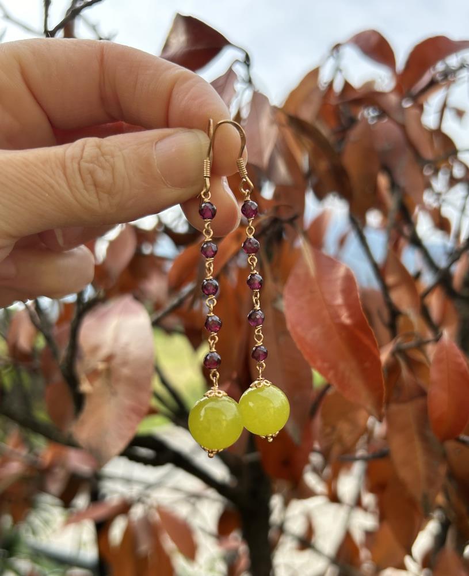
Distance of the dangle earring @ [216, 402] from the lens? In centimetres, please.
Approx. 19.0 cm
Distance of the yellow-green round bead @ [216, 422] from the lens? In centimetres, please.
Approx. 18.7 cm
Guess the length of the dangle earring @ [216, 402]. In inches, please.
Approx. 2.9 in
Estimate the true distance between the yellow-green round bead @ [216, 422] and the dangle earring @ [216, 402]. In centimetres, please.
Approx. 0.5 cm
